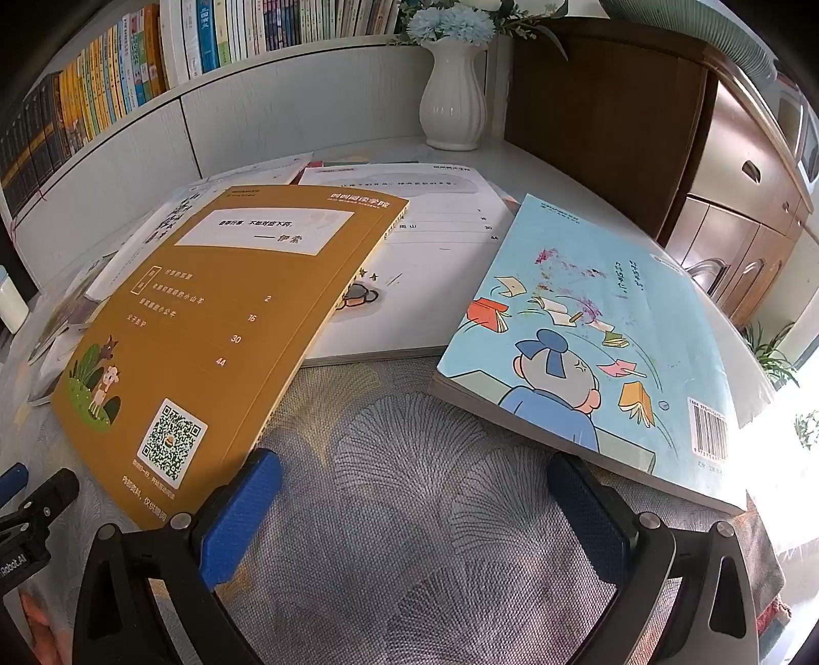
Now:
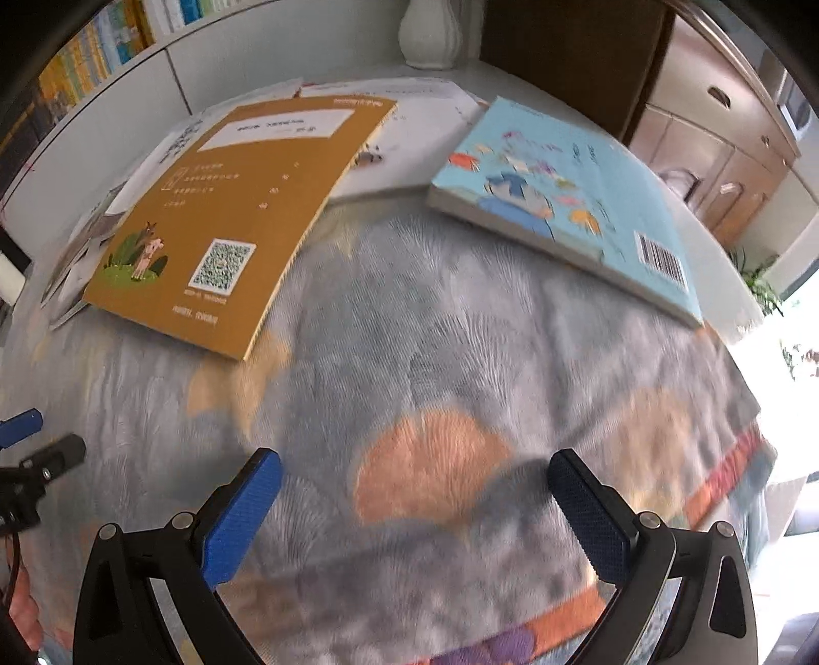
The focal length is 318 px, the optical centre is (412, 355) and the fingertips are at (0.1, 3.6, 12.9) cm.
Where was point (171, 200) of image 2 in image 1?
[134, 314]
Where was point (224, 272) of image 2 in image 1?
[172, 454]
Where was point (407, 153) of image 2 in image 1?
[412, 288]
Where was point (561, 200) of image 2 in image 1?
[609, 370]
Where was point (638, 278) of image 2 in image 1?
[690, 480]
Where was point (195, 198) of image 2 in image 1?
[156, 322]
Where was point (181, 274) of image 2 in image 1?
[131, 435]
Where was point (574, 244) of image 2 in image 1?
[622, 451]
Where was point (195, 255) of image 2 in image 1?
[146, 413]
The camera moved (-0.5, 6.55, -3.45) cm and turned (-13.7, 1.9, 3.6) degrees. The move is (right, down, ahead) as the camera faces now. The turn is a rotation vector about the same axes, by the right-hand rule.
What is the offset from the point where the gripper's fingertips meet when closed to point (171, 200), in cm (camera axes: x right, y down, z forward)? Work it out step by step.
Same point in image 1: (134, 314)
Lens distortion: significant, but it mostly cancels in the depth
With the camera's turn undone = (134, 314) rotated by (13.7, -1.9, -3.6) degrees = (93, 250)
Parallax in x = 93 − 171 = -78 px
Pixels from centre = 93 − 412 = -319 px
Depth = (focal length × move right − pixels from centre × move ahead) / parallax = (318 × (-0.5) − (-319) × (-3.45)) / (-78) = (-159 − 1100.55) / (-78) = -1259.55 / (-78) = 16.1 cm
Right of the camera ≈ -17.8 cm
Down from the camera ≈ -11.4 cm
From the fingertips = (right, down, depth) − fingertips = (-17.8, -11.4, 16.1) − (0.1, 3.6, 12.9) = (-17.9, -15.0, 3.2) cm
Is that point where the fingertips would close? no
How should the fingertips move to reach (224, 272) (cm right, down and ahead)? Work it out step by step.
Same point in image 1: (172, 454)
Lens distortion: too large to triangulate
Depth by eye ≈ 13.5 cm
Right of the camera ≈ -9.4 cm
Down from the camera ≈ -4.2 cm
From the fingertips = (right, down, depth) − fingertips = (-9.4, -4.2, 13.5) − (0.1, 3.6, 12.9) = (-9.5, -7.8, 0.6) cm
Is that point where the fingertips would close? no
